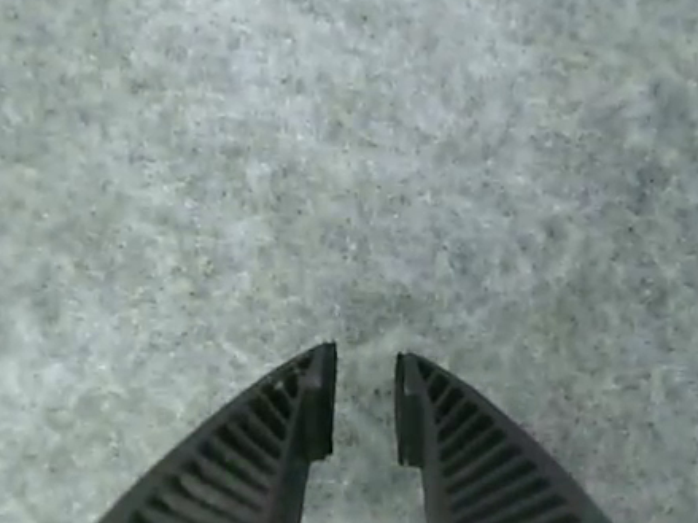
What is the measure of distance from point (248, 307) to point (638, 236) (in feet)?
0.267

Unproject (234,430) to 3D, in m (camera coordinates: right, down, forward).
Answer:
(-0.017, 0.025, 0.107)

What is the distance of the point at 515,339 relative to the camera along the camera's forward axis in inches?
5.64

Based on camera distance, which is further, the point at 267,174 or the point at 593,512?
the point at 267,174

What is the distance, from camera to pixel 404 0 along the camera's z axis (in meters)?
0.153

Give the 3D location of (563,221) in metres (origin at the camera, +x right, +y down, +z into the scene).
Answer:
(0.045, -0.008, 0.146)

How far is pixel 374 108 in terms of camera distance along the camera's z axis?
0.151 metres

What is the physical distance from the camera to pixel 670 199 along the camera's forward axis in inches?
5.71

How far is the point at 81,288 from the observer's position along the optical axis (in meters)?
0.149

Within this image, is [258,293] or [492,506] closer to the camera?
[492,506]

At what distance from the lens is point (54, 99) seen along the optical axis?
0.154 meters

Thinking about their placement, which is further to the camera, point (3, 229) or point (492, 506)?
point (3, 229)

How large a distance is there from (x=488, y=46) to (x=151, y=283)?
0.086m

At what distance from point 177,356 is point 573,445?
0.081 metres

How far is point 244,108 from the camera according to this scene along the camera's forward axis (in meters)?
0.152

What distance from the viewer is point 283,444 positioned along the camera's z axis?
0.105 m

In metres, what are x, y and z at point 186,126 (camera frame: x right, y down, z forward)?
(-0.033, -0.028, 0.152)

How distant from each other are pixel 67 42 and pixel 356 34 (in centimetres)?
6.0

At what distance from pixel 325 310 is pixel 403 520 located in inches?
1.73

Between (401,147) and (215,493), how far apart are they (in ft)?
0.268

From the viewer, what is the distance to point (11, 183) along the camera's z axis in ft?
0.499
